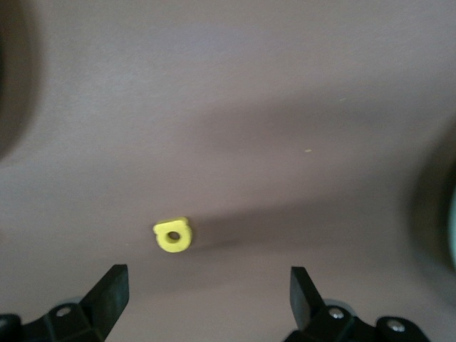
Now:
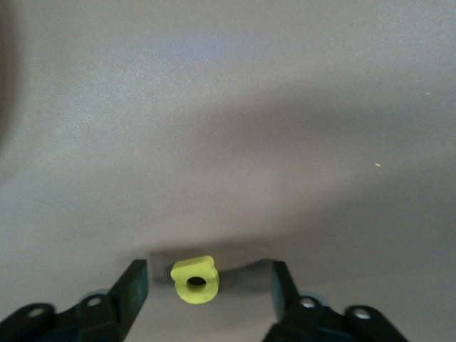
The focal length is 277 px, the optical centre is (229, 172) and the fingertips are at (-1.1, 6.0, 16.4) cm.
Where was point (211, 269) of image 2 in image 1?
[186, 226]
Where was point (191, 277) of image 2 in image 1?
[169, 232]
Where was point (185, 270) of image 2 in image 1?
[165, 226]
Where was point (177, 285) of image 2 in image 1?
[157, 237]
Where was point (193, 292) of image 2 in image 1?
[170, 243]
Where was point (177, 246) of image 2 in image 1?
[162, 210]
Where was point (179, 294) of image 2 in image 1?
[159, 244]
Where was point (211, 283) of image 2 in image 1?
[185, 236]
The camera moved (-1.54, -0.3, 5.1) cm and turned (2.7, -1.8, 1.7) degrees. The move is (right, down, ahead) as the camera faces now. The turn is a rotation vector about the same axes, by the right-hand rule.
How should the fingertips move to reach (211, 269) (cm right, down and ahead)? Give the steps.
In image 1: (186, 226)
Lens distortion: small
Corrected for the turn = (186, 226) rotated by (-2.7, 1.8, -1.7) degrees = (196, 241)
Shift in y = 241 - 269 = -28 px
Pixels from centre = 241 - 172 = 69 px
Depth = (focal length * move down - pixels from centre * move ahead) / shift = (277 * (-0.3) - 69 * 5.1) / (-28) = (-83.1 - 351.9) / (-28) = -435 / (-28) = 15.5 cm
Right of the camera = (x - centre x) * depth / focal length = (211 - 229) * 15.5 / 277 = -1.0 cm
Down from the camera = (y - centre y) * depth / focal length = (269 - 172) * 15.5 / 277 = 5.4 cm
Offset = (right, down, depth) - fingertips = (-1.0, 5.4, 15.5) - (-1.1, 6.0, 16.4) = (0.1, -0.6, -0.9) cm
Between the fingers? yes
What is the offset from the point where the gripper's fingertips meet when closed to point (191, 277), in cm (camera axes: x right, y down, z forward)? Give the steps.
In image 1: (169, 232)
Lens distortion: small
Corrected for the turn = (169, 232) rotated by (-2.7, 1.8, -1.7) degrees = (179, 247)
Shift in y = 247 - 277 = -30 px
Pixels from centre = 247 - 172 = 75 px
Depth = (focal length * move down - pixels from centre * move ahead) / shift = (277 * (-0.3) - 75 * 5.1) / (-30) = (-83.1 - 382.5) / (-30) = -465.6 / (-30) = 15.5 cm
Right of the camera = (x - centre x) * depth / focal length = (191 - 229) * 15.5 / 277 = -2.1 cm
Down from the camera = (y - centre y) * depth / focal length = (277 - 172) * 15.5 / 277 = 5.9 cm
Offset = (right, down, depth) - fingertips = (-2.1, 5.9, 15.5) - (-1.1, 6.0, 16.4) = (-1.0, -0.1, -0.9) cm
Between the fingers? yes
